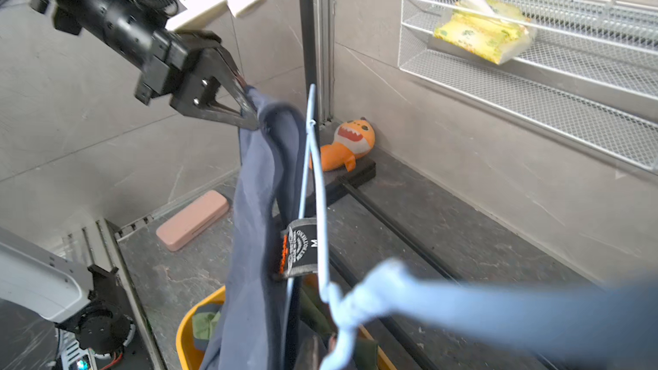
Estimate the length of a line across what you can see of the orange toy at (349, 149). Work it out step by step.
True size ≈ 8.8 cm
Opposite edges: (335, 136), (358, 157)
Size in pixels = √((358 − 335)² + (157 − 136)²) = 31 px
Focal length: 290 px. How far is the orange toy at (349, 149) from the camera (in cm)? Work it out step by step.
Distance from the camera = focal length × true size ÷ size in pixels = 290 × 8.8 ÷ 31 = 82.3 cm
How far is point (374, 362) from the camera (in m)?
0.424
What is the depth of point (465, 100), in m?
0.656
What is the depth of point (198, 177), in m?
0.845
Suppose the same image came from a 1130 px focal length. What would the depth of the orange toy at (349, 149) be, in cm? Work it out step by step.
Distance from the camera = focal length × true size ÷ size in pixels = 1130 × 8.8 ÷ 31 = 320.8 cm
